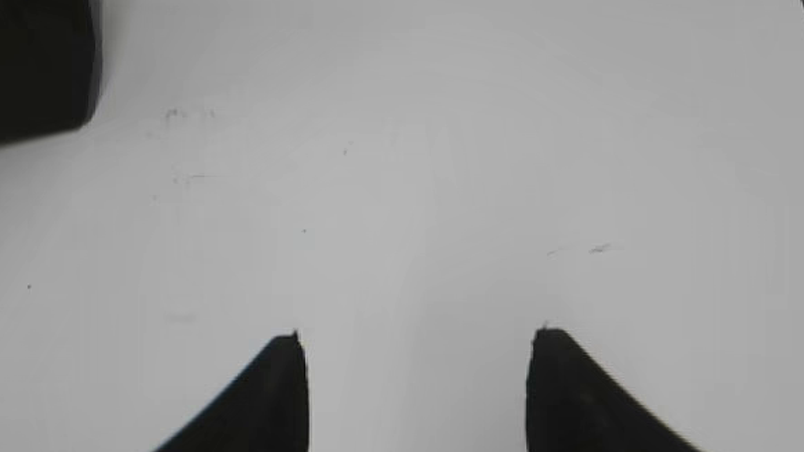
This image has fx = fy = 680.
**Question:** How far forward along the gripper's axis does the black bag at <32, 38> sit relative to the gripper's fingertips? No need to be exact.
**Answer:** 0.34 meters

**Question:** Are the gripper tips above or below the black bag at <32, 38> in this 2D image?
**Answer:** below

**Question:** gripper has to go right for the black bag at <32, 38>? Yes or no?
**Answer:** no

